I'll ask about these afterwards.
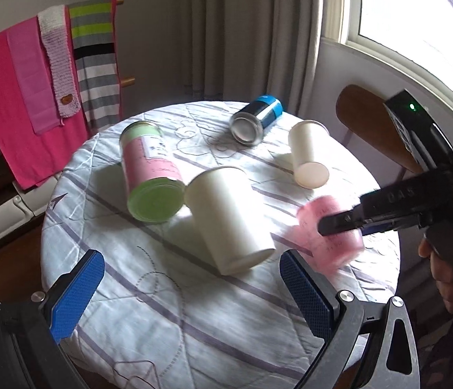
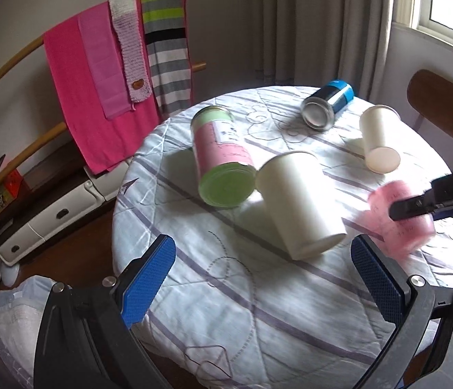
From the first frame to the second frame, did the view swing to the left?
yes

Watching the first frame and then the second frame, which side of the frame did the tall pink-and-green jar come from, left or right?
left

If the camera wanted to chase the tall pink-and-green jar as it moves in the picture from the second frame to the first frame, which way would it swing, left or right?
left

